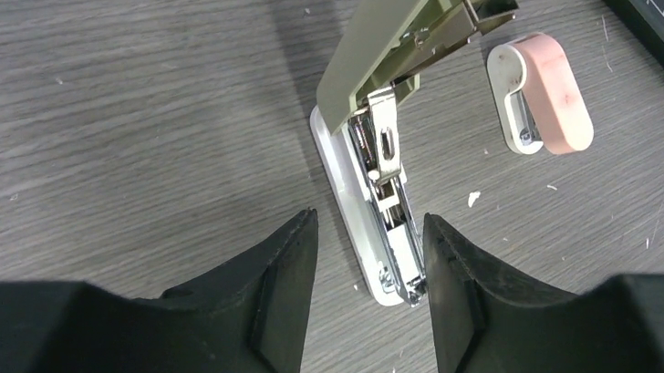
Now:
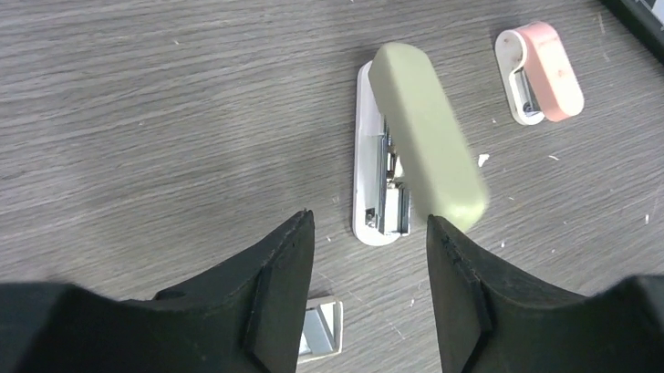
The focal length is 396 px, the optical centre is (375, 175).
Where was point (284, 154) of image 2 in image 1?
[225, 218]
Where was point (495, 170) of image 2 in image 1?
[487, 209]
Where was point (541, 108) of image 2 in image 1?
[542, 138]
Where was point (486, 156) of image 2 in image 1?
[477, 194]
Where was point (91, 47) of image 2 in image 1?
out of view
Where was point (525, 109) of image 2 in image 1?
[522, 136]
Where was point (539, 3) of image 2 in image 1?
[537, 6]
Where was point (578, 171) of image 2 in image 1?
[578, 200]
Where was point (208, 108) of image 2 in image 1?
[114, 168]
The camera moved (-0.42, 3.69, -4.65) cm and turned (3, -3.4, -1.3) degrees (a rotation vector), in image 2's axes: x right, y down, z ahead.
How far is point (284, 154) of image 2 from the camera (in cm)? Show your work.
Same point in image 1: (225, 218)
Lens distortion: small
Corrected for the turn = (225, 218) rotated by (-3, 3.4, 1.3) degrees = (249, 235)
Shift in y = 235 - 154 = 81 px
Pixels from centre = 235 - 175 = 60 px
Depth = (focal length * move down - pixels from centre * move ahead) / shift = (396 * 3.69 - 60 * (-4.65)) / 81 = (1461.24 - (-279)) / 81 = 1740.24 / 81 = 21.5 cm
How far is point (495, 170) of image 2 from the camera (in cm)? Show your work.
Same point in image 1: (487, 209)
Lens distortion: small
Corrected for the turn = (487, 209) rotated by (-3, 3.4, 1.3) degrees = (513, 234)
Shift in y = 234 - 170 = 64 px
Pixels from centre = 234 - 175 = 59 px
Depth = (focal length * move down - pixels from centre * move ahead) / shift = (396 * 3.69 - 59 * (-4.65)) / 64 = (1461.24 - (-274.35)) / 64 = 1735.59 / 64 = 27.1 cm
